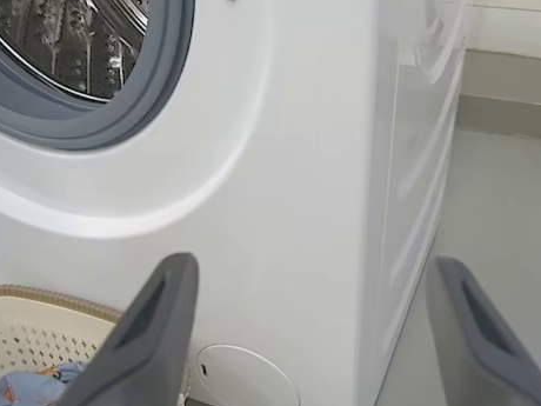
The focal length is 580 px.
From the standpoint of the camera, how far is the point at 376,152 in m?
0.371

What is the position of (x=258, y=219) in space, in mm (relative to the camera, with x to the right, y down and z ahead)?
(-9, 12, 426)

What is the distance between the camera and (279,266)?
1.460 ft

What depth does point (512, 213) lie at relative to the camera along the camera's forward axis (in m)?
0.884

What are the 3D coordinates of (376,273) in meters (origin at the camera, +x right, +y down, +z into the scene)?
(0.083, 0.055, 0.454)

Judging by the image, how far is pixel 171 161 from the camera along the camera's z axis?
1.499 feet

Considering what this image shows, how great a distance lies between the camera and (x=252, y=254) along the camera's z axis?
45.0 cm

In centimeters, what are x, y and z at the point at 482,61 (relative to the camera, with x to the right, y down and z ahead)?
(43.8, -29.0, 118.1)

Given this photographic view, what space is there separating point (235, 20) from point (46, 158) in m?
0.244

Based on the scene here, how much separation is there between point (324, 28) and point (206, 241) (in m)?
0.204

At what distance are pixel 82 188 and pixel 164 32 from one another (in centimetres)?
19.2

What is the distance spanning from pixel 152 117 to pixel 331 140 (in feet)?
0.502

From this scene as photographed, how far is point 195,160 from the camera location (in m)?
0.442

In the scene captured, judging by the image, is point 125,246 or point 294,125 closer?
point 294,125

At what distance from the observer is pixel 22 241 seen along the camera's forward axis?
1.875ft

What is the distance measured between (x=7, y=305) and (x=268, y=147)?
365mm

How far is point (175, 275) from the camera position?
97 mm

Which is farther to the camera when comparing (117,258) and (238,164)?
(117,258)

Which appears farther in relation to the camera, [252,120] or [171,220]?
[171,220]

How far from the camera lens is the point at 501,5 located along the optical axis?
1064 millimetres

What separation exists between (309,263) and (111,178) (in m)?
0.188
